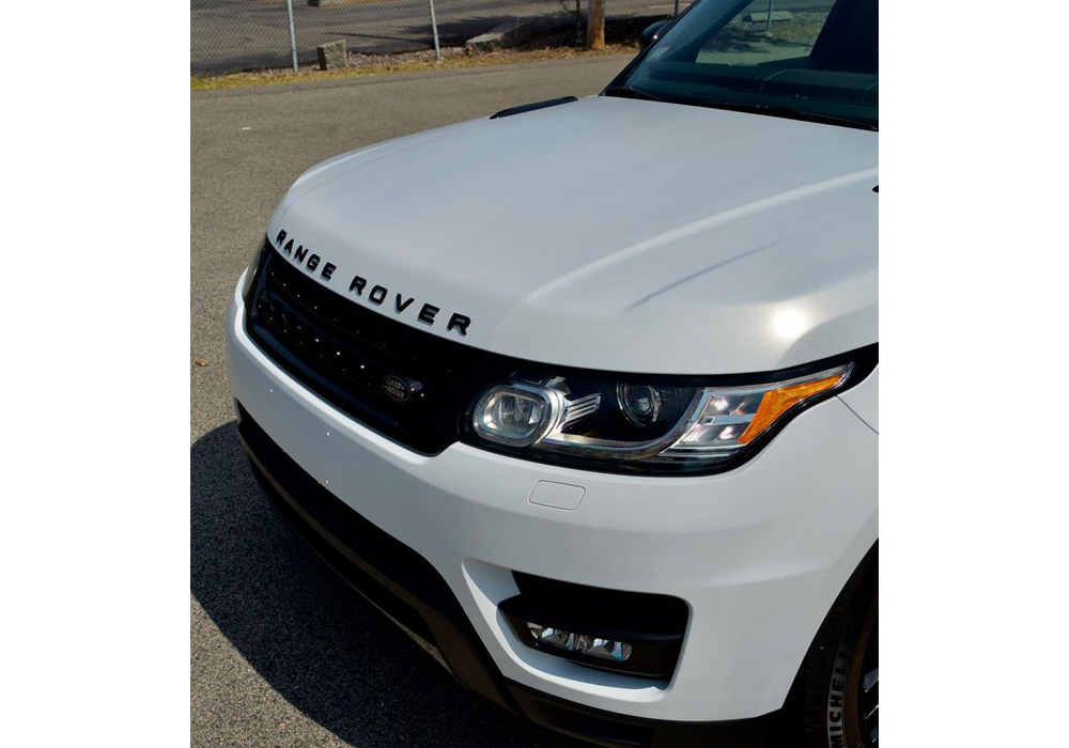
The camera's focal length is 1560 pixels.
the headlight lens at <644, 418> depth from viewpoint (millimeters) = 2784
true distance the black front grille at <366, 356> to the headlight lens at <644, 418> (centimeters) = 63.5
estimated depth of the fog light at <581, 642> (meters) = 2.857
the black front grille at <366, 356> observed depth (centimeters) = 311.1
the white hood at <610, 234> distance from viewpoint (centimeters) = 306.2
